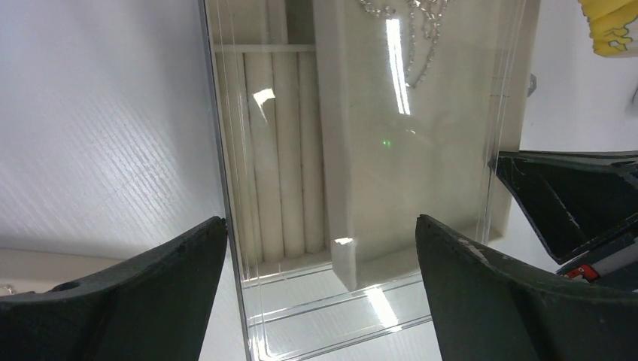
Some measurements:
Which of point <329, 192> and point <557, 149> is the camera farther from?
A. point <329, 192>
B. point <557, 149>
B
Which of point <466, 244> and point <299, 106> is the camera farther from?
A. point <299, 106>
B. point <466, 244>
A
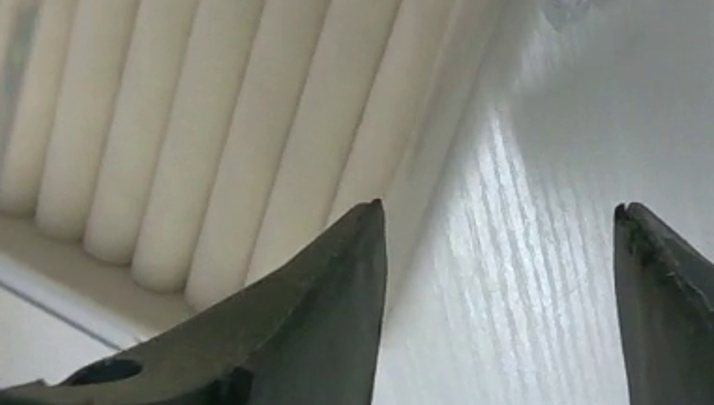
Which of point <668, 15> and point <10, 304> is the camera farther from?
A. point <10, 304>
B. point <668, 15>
A
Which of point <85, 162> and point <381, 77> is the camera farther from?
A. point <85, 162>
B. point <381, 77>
A
